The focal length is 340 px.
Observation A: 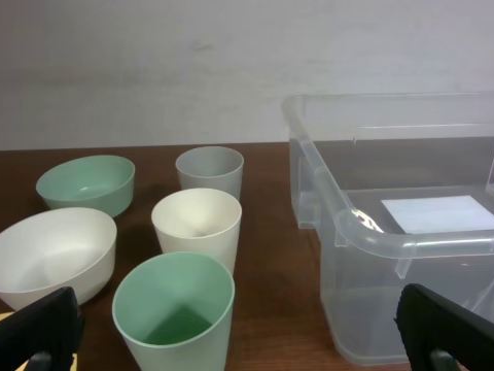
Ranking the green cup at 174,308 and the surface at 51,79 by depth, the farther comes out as the surface at 51,79.
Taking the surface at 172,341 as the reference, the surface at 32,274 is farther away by 65 mm.
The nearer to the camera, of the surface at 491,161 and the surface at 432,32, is the surface at 491,161.
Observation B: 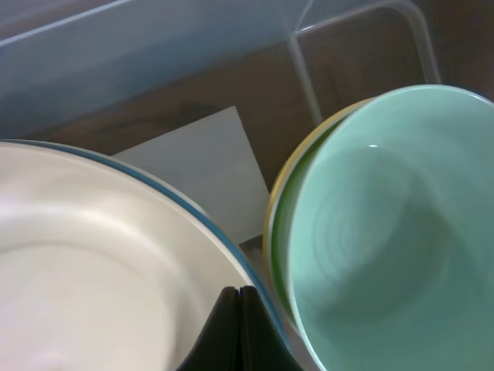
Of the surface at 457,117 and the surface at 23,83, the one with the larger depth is the surface at 23,83.
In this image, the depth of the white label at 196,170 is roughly 178 mm.
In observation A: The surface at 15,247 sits 327 mm from the camera.
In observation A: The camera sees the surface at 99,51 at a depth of 536 mm.
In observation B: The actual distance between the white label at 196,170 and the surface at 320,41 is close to 97 mm.
